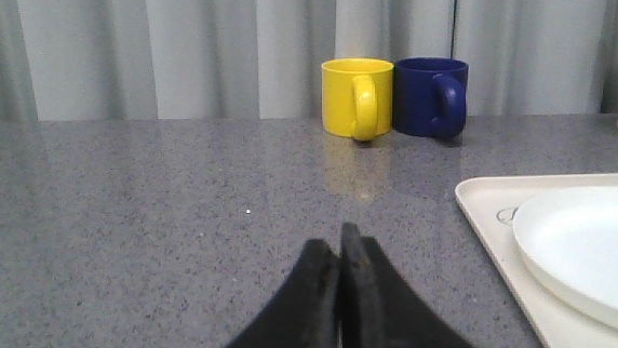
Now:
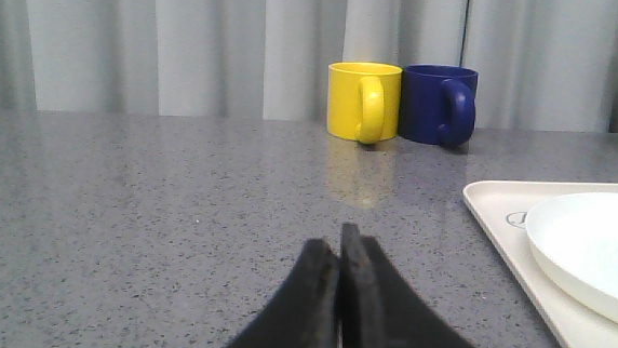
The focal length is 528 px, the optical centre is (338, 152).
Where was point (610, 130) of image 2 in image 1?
[602, 110]
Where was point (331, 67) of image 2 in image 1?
[323, 66]
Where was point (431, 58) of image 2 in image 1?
[423, 51]
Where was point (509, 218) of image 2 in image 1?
[499, 216]
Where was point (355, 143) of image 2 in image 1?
[351, 140]
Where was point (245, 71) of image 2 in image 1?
[240, 72]
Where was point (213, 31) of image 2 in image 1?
[206, 35]
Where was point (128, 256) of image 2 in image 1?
[137, 275]
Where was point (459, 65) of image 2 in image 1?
[450, 56]
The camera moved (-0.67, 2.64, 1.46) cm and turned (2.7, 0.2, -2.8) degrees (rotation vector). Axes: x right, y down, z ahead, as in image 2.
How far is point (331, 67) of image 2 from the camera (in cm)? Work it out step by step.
Same point in image 1: (323, 66)
Lens distortion: small
Without the rotation = (323, 66) rotated by (-2.7, -0.2, 2.8) degrees = (325, 91)
Parallax in y = 91 - 67 = 24 px
Pixels from centre = 91 - 152 = -61 px
Depth = (focal length * move down - pixels from centre * move ahead) / parallax = (528 * 2.64 - (-61) * 1.46) / 24 = (1393.92 - (-89.06)) / 24 = 1482.98 / 24 = 61.8 cm
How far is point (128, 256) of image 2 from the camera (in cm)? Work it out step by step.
Same point in image 1: (137, 275)
Lens distortion: small
Without the rotation = (137, 275) rotated by (-2.7, -0.2, 2.8) degrees = (126, 292)
Parallax in y = 292 - 256 = 36 px
Pixels from centre = 292 - 152 = 140 px
Depth = (focal length * move down - pixels from centre * move ahead) / parallax = (528 * 2.64 - 140 * 1.46) / 36 = (1393.92 - 204.4) / 36 = 1189.52 / 36 = 33.0 cm
